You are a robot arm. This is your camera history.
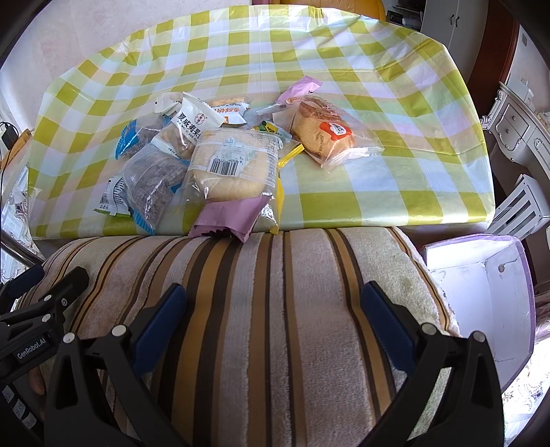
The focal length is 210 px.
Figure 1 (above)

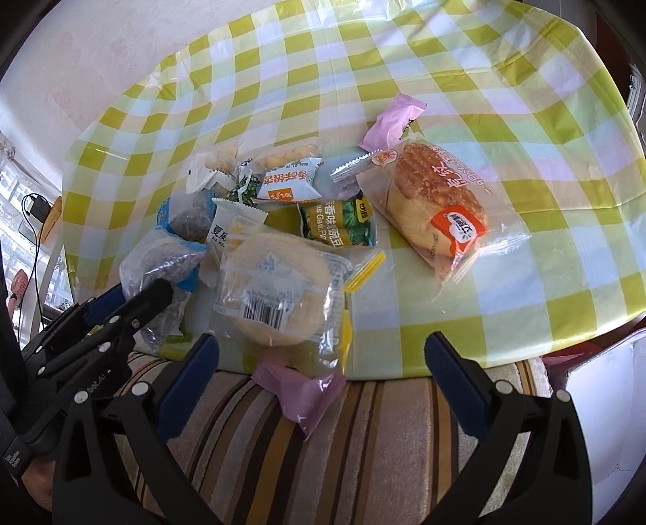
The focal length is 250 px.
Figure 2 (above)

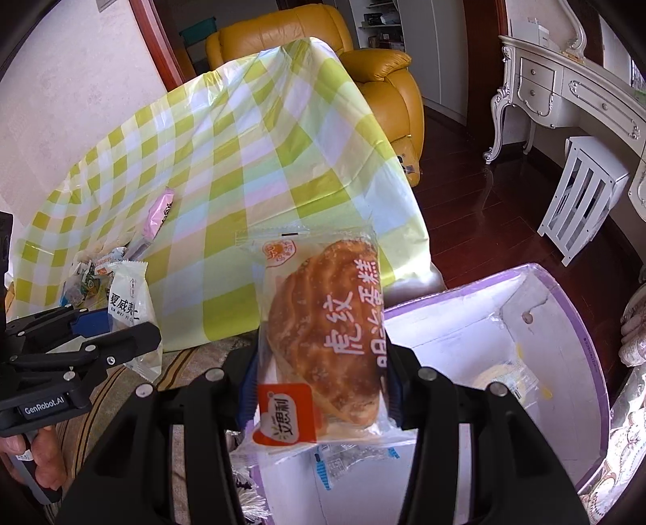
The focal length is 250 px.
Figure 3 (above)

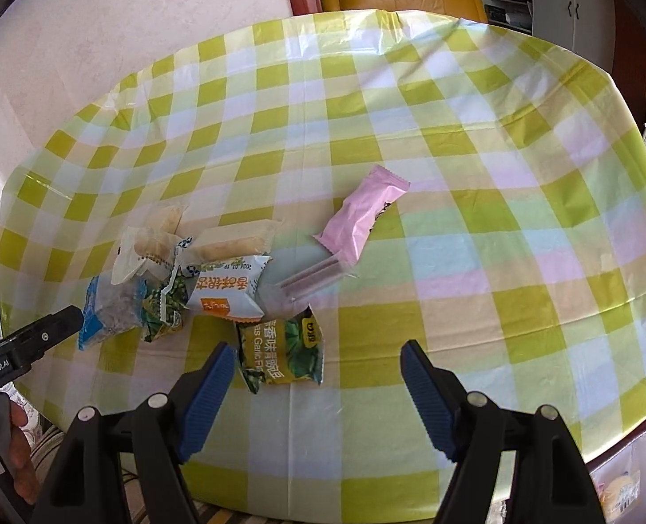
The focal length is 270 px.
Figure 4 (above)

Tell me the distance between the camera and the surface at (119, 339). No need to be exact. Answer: 193 millimetres
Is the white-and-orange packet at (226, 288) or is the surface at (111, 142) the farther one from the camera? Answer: the surface at (111, 142)
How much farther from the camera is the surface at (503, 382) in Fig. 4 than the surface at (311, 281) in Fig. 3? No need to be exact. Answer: 30 millimetres
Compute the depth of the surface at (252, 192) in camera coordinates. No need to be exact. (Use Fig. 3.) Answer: 297 millimetres
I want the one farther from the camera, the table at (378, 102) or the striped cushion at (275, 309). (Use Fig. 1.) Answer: the table
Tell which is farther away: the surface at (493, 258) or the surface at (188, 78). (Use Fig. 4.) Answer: the surface at (188, 78)
